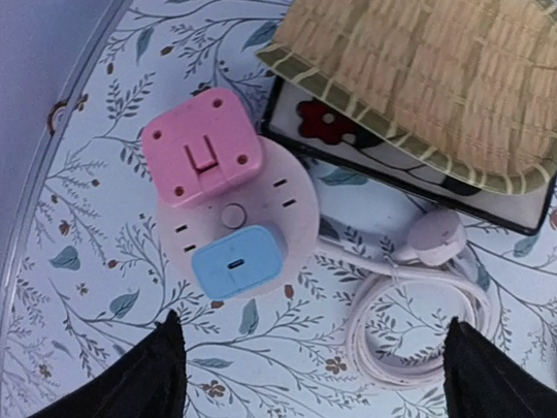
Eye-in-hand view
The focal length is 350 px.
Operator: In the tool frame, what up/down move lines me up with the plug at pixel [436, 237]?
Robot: The gripper should go 0.04 m down.
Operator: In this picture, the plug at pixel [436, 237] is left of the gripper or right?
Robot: Right, that's it.
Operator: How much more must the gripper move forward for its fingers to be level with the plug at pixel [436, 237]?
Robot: 0.10 m in the pointing direction.
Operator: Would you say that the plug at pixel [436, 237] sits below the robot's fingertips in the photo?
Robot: No.
